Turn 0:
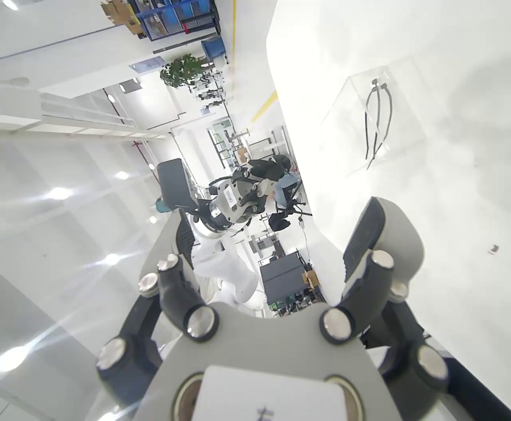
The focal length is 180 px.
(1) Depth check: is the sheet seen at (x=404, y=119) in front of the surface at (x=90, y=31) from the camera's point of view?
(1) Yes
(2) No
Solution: 1
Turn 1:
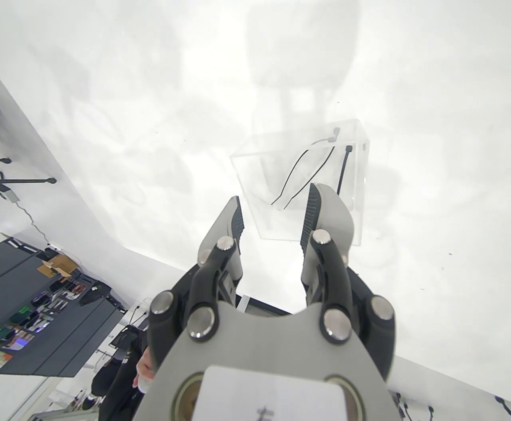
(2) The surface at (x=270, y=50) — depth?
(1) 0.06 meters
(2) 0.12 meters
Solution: 2
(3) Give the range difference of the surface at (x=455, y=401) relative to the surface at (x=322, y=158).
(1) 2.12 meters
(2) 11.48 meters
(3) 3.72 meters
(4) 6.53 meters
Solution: 1
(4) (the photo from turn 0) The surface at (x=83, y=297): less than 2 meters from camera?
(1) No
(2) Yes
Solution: 1
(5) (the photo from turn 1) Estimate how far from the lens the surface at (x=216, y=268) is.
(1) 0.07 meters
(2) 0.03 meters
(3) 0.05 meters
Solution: 1
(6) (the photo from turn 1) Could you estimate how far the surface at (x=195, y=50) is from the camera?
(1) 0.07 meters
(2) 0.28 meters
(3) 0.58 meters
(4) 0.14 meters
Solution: 4
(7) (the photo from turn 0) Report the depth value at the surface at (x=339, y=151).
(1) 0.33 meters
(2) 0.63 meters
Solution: 1
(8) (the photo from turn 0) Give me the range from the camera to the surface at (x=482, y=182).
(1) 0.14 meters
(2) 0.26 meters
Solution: 1
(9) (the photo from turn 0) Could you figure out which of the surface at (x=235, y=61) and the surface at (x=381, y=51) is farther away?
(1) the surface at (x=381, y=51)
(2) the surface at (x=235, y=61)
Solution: 2
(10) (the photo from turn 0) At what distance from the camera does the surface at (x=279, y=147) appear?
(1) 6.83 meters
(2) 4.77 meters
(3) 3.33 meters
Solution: 3
